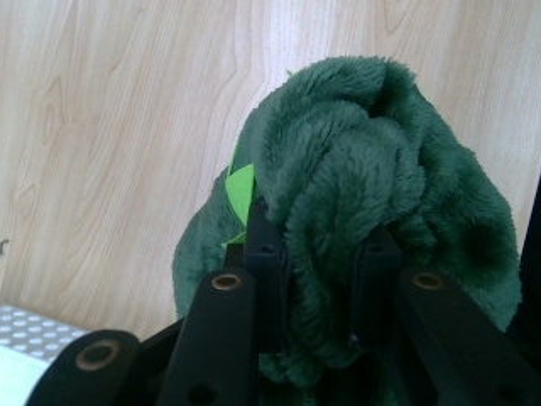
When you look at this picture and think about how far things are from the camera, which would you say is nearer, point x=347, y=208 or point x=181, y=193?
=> Point x=347, y=208
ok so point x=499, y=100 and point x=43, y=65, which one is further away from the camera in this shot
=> Point x=43, y=65
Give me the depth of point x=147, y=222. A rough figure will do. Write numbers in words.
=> Three hundred fifteen millimetres
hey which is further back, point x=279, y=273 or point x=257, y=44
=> Point x=257, y=44
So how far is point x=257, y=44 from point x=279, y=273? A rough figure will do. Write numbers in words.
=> Two hundred seventy-one millimetres
